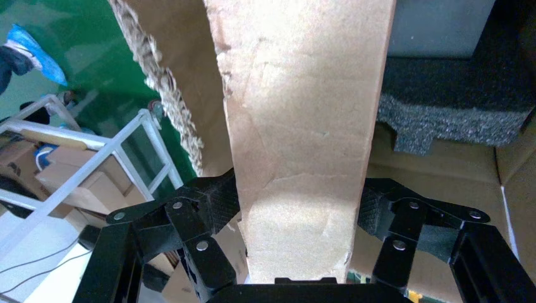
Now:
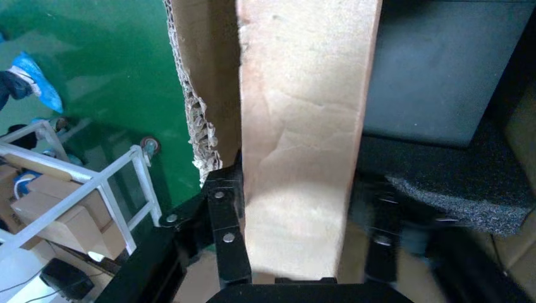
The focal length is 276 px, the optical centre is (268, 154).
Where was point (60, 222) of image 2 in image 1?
[84, 188]
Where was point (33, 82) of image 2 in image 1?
[32, 55]
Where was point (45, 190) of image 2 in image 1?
[64, 161]
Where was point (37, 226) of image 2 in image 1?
[62, 193]
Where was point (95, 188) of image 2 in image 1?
[110, 154]
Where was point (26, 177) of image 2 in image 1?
[45, 149]
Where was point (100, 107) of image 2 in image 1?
[102, 75]
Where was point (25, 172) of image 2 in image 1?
[43, 145]
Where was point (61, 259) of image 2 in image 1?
[94, 225]
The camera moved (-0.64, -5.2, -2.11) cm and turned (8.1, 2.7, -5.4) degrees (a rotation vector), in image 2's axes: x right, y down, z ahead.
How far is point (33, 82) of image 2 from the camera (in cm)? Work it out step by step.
Match in image 1: (32, 55)
Lens distortion: small
With the camera's turn undone = (32, 55) rotated by (-8.1, -2.7, 5.4) degrees = (29, 72)
Parallax in y = 72 - 82 = -10 px
Pixels from centre = 72 - 154 = -82 px
Depth = (focal length * move down - pixels from centre * move ahead) / parallax = (276 * (-5.2) - (-82) * (-2.11)) / (-10) = (-1435.2 - 173.02) / (-10) = -1608.22 / (-10) = 160.8 cm
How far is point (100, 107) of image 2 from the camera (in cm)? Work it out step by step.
Match in image 1: (102, 75)
Lens distortion: small
With the camera's turn undone = (102, 75) rotated by (-8.1, -2.7, 5.4) degrees = (96, 99)
Parallax in y = 99 - 107 = -8 px, too small to triangulate
Depth ~ 168.0 cm
